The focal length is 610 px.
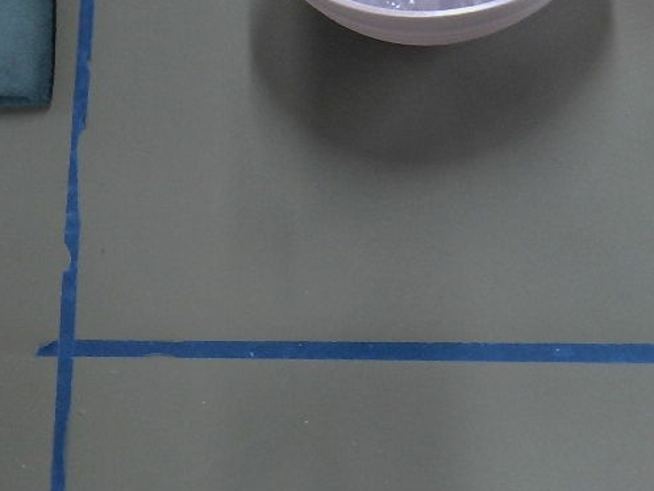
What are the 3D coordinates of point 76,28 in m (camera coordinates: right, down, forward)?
(-0.156, -0.135, 0.386)

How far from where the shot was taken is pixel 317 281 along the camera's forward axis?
1.116 feet

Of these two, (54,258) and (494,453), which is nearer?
(494,453)

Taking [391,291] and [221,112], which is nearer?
[391,291]

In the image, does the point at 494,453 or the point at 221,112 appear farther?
the point at 221,112

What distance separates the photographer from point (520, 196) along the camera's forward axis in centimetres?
32.8

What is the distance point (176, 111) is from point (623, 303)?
27.3 centimetres

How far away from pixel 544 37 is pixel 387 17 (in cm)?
12.3

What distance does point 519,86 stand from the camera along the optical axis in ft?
1.10

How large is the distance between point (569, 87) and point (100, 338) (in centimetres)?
30.0

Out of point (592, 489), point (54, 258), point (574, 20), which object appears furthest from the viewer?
point (54, 258)

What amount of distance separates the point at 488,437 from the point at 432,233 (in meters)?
0.11

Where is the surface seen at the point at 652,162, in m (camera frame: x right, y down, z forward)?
(0.172, -0.044, 0.320)

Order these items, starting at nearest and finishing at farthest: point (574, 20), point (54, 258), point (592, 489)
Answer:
point (592, 489) → point (574, 20) → point (54, 258)

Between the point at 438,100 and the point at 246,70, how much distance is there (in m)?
0.11

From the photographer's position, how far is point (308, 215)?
0.35m

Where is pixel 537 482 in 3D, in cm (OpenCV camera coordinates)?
(10.8, 12.2, 30.8)

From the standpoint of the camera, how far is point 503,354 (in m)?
0.32

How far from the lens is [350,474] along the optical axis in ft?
1.06

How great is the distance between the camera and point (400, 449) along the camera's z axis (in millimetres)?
321

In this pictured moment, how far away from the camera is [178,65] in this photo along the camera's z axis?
372mm

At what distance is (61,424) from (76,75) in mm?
210

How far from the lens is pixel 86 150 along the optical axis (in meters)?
0.37
